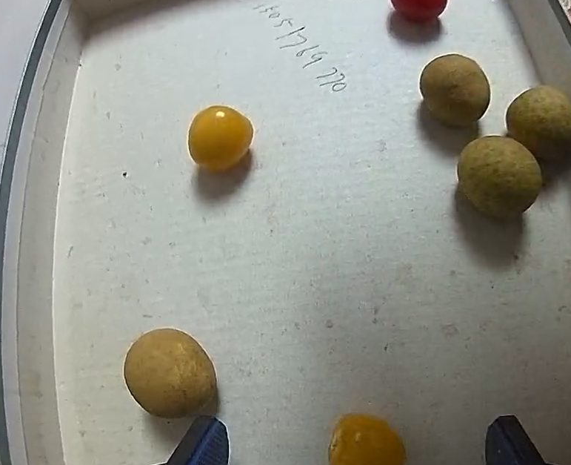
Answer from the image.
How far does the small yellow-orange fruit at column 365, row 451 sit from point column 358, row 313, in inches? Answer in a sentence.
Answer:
The 3D distance between point column 358, row 313 and the small yellow-orange fruit at column 365, row 451 comes to 1.7 inches.
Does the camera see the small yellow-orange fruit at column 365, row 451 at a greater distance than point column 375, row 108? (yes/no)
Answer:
no
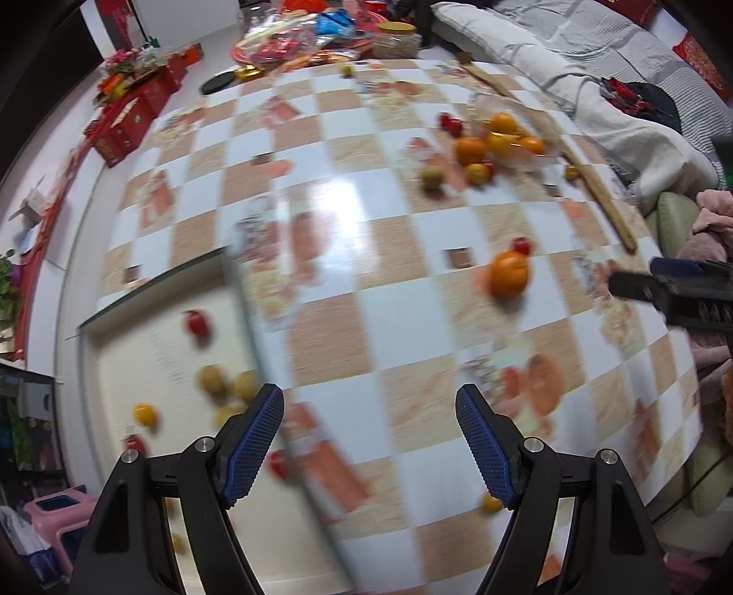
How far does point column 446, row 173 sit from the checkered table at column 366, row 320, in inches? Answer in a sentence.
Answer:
The 3D distance between the checkered table at column 366, row 320 and point column 446, row 173 comes to 7.3 inches.
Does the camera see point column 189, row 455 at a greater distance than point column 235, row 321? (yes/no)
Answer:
no
